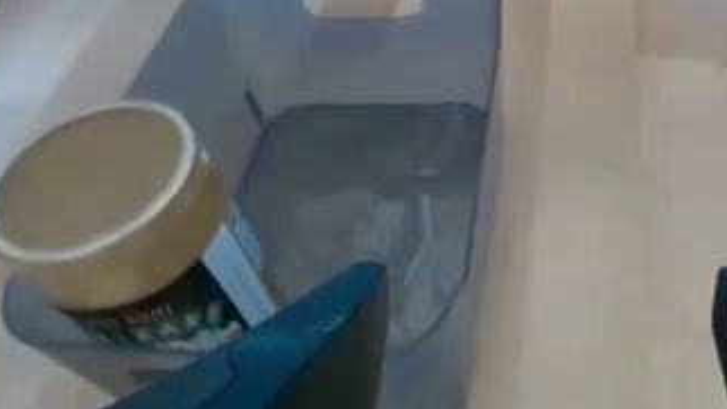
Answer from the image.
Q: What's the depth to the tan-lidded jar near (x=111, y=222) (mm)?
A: Somewhere near 213 mm.
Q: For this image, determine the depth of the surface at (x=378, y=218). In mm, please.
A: Roughly 339 mm.
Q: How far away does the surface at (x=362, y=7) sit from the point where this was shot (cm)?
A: Close to 34.8 cm.
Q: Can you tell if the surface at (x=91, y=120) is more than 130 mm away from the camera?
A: yes
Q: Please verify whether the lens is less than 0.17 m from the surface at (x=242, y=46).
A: no
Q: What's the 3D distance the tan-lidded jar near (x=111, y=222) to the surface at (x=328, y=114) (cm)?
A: About 19.1 cm, straight-line.
